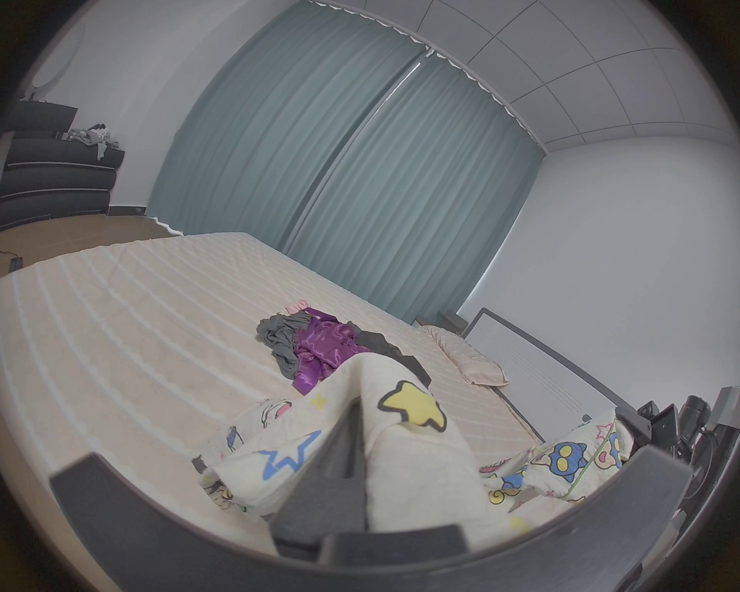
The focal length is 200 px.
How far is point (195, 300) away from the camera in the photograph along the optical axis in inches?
16.24

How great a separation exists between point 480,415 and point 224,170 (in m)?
2.424

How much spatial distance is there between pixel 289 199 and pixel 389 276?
1072 millimetres

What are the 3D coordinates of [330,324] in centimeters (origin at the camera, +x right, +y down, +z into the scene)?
(-11.2, 8.1, 56.3)

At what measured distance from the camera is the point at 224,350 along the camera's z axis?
352 mm

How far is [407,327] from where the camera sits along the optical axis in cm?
142.4

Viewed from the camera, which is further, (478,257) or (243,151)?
(478,257)

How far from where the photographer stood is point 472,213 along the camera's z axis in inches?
66.02

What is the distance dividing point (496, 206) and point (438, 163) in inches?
28.54

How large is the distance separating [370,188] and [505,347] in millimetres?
1627

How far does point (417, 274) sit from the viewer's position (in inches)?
71.23

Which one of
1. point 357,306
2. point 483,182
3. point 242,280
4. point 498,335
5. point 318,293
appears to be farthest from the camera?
point 483,182

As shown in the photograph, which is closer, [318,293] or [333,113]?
[318,293]

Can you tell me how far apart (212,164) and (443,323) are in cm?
263.7

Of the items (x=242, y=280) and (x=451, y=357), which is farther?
(x=451, y=357)

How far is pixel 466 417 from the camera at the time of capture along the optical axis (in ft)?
2.137

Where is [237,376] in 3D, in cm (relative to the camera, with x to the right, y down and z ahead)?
(-24.9, 15.3, 32.2)

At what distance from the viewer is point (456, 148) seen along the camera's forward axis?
57.95 inches

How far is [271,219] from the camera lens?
1.497 metres

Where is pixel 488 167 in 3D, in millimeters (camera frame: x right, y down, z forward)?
(1156, -1245, 1549)

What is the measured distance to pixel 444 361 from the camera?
1.136 meters

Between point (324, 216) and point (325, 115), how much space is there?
0.879 m

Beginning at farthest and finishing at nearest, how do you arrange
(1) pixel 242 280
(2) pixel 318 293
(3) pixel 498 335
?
(3) pixel 498 335, (2) pixel 318 293, (1) pixel 242 280
